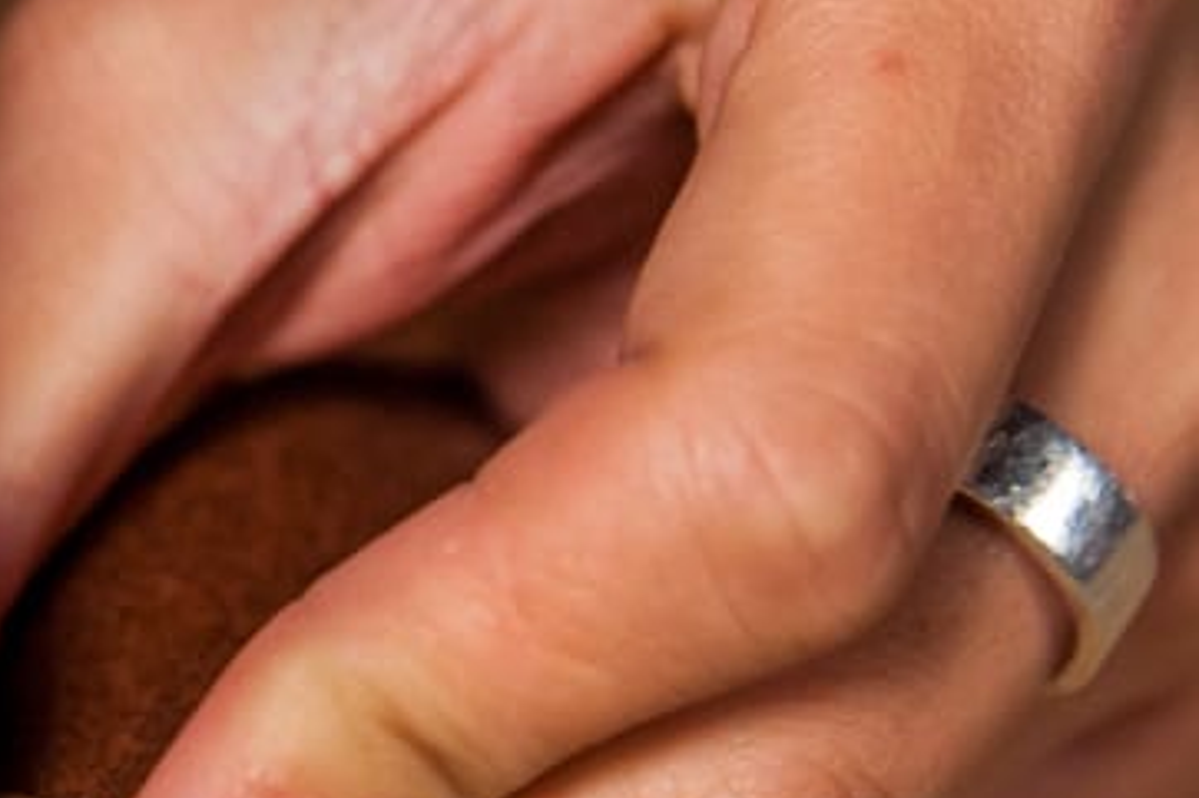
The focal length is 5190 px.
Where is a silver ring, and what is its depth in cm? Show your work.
Pixel: (1068, 531)
Edge pixels: (1008, 405), (1121, 637)
Size in pixels = sqrt((1121 - 1008)^2 + (637 - 405)^2) = 258 px
Real size: about 1.6 cm
Distance = focal length * real size / size in pixels = 5190 * 1.6 / 258 = 32.2 cm
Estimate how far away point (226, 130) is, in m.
0.340
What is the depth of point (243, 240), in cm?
34.1
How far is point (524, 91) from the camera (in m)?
0.341
